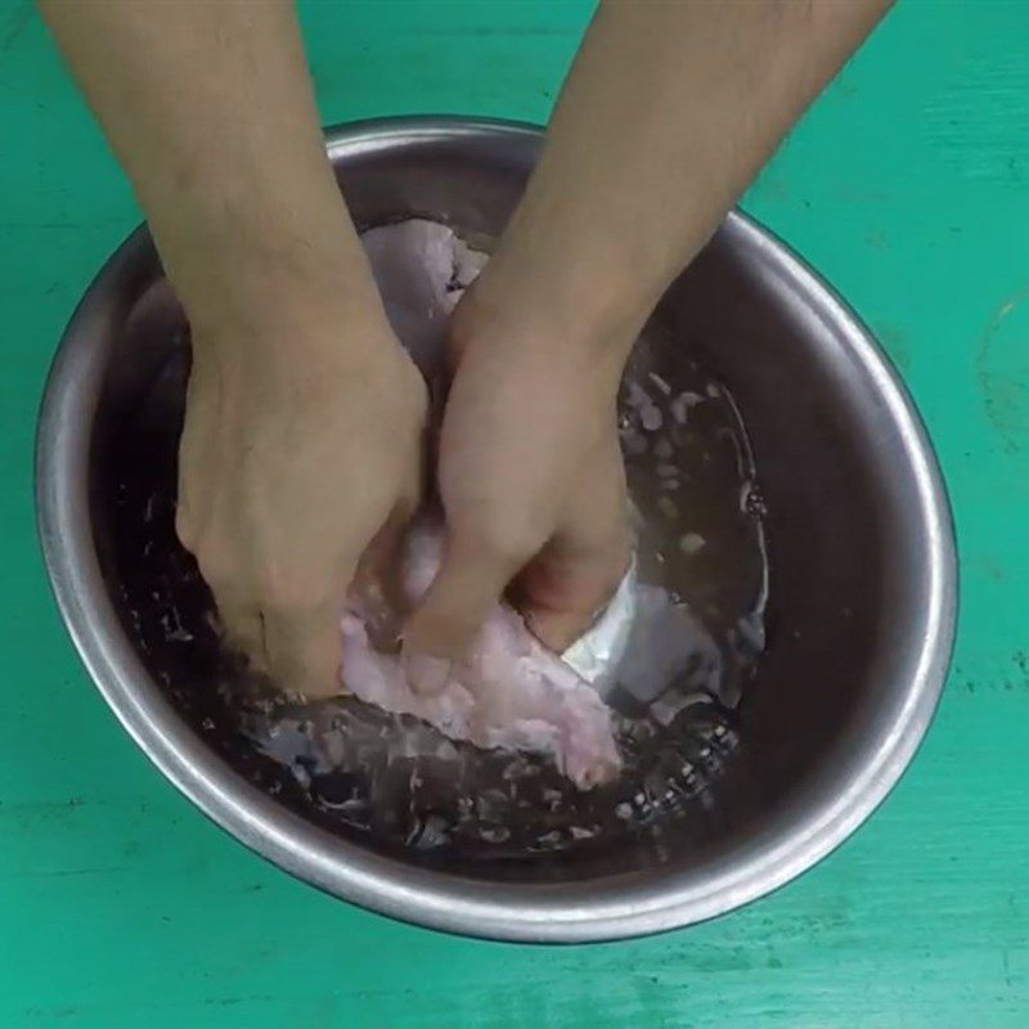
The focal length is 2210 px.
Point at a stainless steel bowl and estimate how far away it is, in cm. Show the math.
Location: (816, 557)
Opposite edges: (37, 461), (951, 634)
Apparent size = √((951 − 37)² + (634 − 461)²) = 930 px
Actual size ≈ 35.5 cm
Distance from the camera = focal length × actual size / apparent size = 2210 × 35.5 / 930 = 84.4 cm
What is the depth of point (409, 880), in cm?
76.5
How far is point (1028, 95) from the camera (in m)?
1.017
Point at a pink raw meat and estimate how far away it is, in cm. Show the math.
Location: (489, 684)
Opposite edges: (347, 605), (620, 759)
Apparent size = √((620 − 347)² + (759 − 605)²) = 313 px
Actual size ≈ 12.2 cm
Distance from the camera = focal length × actual size / apparent size = 2210 × 12.2 / 313 = 86.1 cm
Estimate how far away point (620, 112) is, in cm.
71.9
